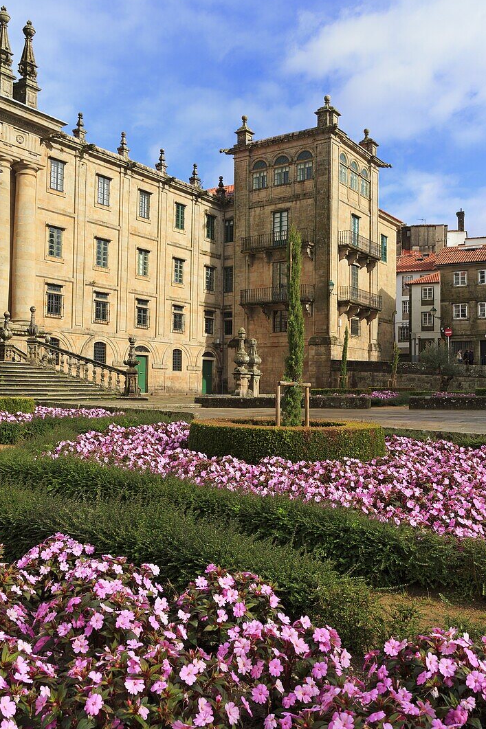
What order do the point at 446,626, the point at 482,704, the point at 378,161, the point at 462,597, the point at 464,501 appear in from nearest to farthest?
the point at 482,704 → the point at 446,626 → the point at 462,597 → the point at 464,501 → the point at 378,161

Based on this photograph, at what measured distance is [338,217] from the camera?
39254 millimetres

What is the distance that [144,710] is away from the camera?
8.24ft

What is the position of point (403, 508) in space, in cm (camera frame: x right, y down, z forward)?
(167, 150, 625)

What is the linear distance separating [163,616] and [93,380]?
2307cm

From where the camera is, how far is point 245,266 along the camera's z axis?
139 ft

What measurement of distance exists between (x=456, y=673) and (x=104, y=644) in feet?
5.78

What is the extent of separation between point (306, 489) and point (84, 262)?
30206mm

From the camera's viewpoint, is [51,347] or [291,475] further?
[51,347]

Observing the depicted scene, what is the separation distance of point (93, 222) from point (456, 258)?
111 feet

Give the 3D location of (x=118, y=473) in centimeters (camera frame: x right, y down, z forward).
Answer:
(-137, 120, 660)

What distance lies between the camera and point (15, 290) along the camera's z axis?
29.1m

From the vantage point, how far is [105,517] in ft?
15.4

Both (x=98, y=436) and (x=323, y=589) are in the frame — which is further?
(x=98, y=436)

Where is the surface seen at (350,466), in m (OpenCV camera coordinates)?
(1.40, 1.34, 7.84)

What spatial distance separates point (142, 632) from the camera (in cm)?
319

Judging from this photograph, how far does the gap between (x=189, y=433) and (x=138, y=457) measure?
1072 millimetres

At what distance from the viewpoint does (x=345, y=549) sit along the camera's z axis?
4766mm

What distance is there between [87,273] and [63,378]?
12239 millimetres

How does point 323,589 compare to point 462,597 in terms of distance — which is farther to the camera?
point 462,597

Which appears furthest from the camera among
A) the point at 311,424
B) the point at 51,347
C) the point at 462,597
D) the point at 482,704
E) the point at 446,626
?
the point at 51,347

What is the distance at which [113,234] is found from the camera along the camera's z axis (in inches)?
1436

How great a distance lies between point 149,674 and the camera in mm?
2763
